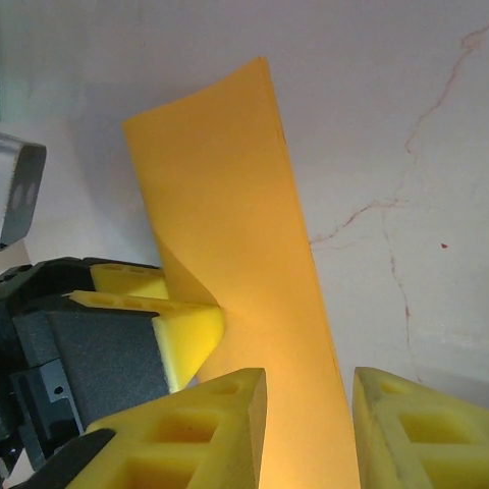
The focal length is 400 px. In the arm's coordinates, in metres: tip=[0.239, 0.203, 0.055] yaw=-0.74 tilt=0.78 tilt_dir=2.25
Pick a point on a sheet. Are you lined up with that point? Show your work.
Sheet: pixel (252, 234)
Where the gripper would land if it went straight down: (411, 317)
Offset right in the picture ~ -0.077 m
Offset up in the picture ~ 0.008 m
Picture right, in the arm's axes = (cos(yaw), sin(yaw)) = (cos(-0.74), sin(-0.74)) = (0.738, -0.674)
Picture up, in the arm's axes = (-sin(yaw), cos(yaw)) = (0.674, 0.738)
Move = offset right * picture right + offset up * picture up = -0.077 * (0.738, -0.674) + 0.008 * (0.674, 0.738) = (-0.051, 0.058) m
New position = tip + move = (0.239, 0.203) + (-0.051, 0.058) = (0.188, 0.261) m
Length of the move = sqrt((-0.051)**2 + 0.058**2) = 0.077 m
Lined up (within 0.02 m)? 0.077 >= 0.02, so no
